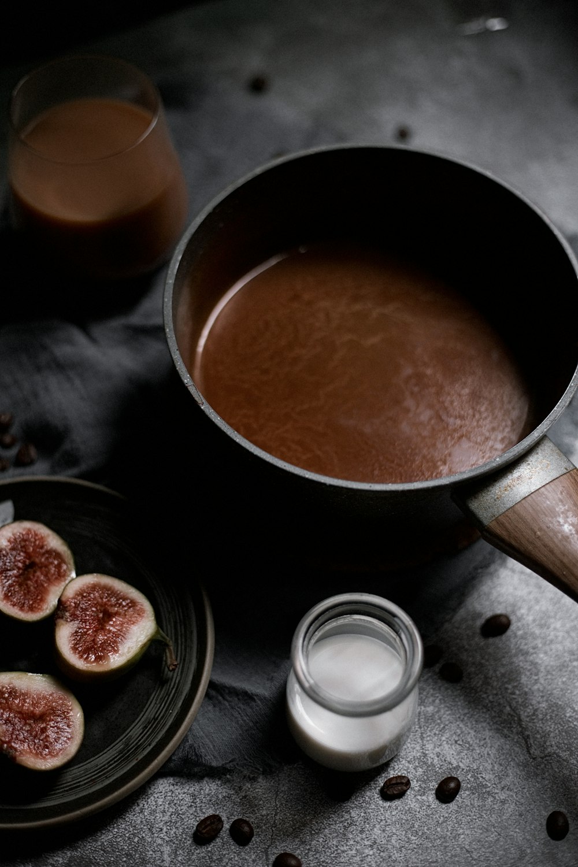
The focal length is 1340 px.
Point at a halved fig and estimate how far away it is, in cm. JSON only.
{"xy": [104, 627], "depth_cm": 56.6}
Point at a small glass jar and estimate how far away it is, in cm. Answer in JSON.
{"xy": [354, 681], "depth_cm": 55.7}
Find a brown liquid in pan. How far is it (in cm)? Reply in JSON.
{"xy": [359, 369], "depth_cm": 62.6}
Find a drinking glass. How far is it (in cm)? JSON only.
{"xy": [93, 169], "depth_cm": 61.5}
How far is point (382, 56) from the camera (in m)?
0.75
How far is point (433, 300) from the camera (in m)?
0.65
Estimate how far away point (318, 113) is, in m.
0.73
